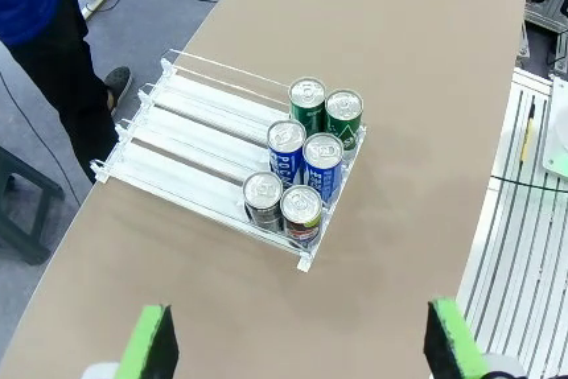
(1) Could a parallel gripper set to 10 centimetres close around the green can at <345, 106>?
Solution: yes
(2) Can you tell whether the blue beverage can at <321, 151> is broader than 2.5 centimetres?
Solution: yes
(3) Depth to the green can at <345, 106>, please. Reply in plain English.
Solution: Its depth is about 63.1 centimetres.
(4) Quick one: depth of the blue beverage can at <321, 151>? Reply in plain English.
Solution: The blue beverage can at <321, 151> sits about 60.0 centimetres away.
